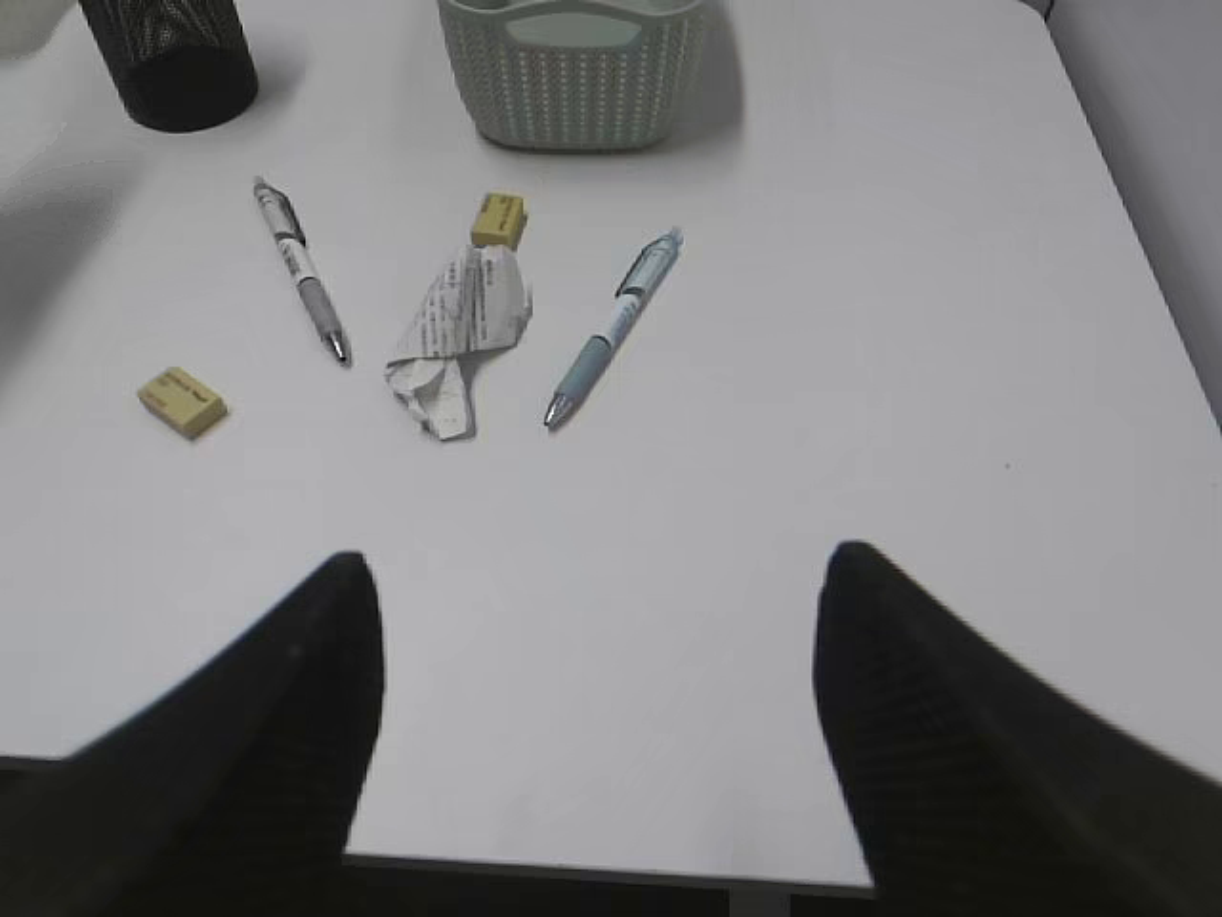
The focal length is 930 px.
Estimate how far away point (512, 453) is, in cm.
40.7
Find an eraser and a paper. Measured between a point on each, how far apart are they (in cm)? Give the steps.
Eraser: at (176, 396), depth ≈ 40.9 cm
Paper: at (478, 304), depth ≈ 42.9 cm
Gap across the image ≈ 13.5 cm
Depth gap = 42.9 - 40.9 = 2.0 cm
Total distance = sqrt(gap across the image^2 + depth gap^2) = sqrt(13.5^2 + 2.0^2) = 13.6 cm
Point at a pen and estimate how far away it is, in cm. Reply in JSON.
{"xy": [659, 256], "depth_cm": 47.6}
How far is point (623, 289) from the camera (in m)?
0.46
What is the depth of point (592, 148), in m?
0.53
